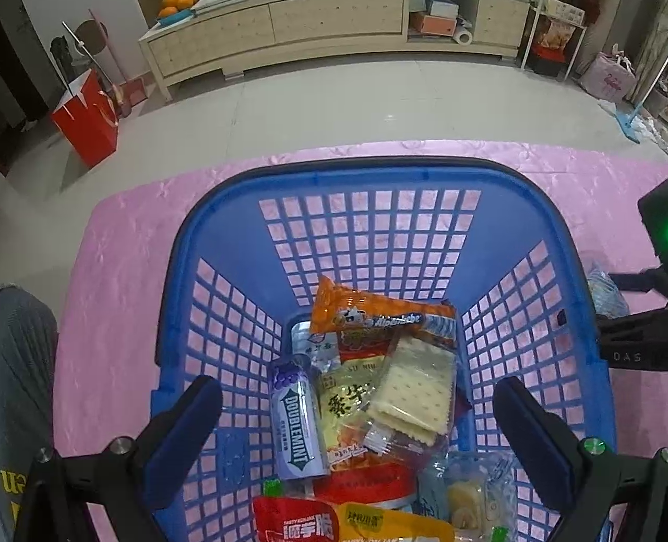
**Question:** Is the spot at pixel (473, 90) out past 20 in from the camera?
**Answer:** Yes.

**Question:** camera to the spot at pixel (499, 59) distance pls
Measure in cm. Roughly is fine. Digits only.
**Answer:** 118

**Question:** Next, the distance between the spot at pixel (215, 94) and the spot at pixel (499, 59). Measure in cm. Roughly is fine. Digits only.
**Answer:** 137

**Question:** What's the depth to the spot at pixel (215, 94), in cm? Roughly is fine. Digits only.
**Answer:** 118

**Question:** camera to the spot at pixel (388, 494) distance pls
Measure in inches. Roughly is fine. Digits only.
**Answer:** 6

